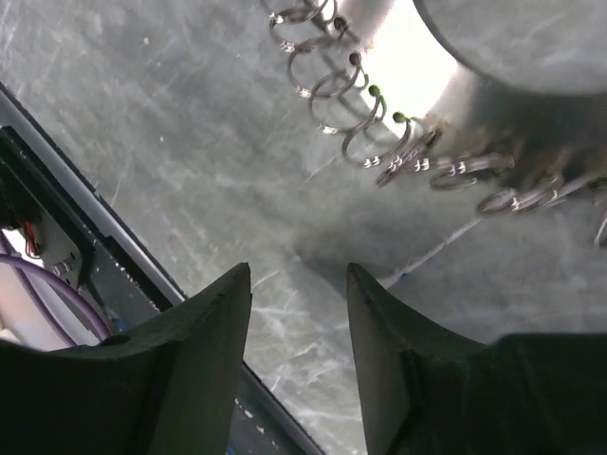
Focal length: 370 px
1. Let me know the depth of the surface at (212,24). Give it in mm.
The depth is 143 mm.
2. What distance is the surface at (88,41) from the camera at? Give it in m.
0.186 m, roughly.
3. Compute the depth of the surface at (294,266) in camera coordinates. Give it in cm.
That's 17.1 cm.
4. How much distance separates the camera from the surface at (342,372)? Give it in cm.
Somewhere near 18.2 cm.
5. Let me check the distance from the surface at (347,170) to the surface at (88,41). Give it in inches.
It comes to 6.0 in.
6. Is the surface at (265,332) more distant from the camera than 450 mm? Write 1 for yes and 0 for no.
0
